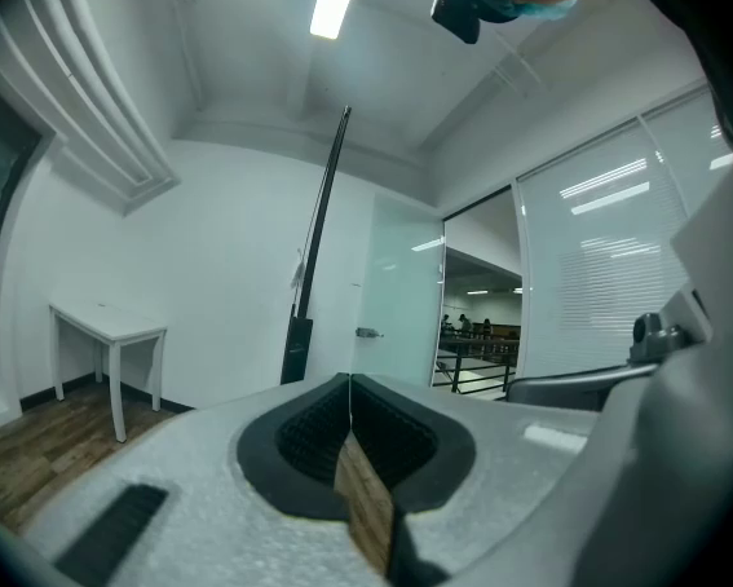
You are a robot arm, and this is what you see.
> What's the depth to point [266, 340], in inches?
Approximately 56.3in.
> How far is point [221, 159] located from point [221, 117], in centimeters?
Approximately 74.5cm.
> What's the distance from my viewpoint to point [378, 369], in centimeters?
Depth: 172.8cm.
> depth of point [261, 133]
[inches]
Approximately 59.9in.
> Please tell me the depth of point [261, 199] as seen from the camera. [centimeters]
Looks like 146.0cm.
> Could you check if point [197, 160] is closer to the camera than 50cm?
No
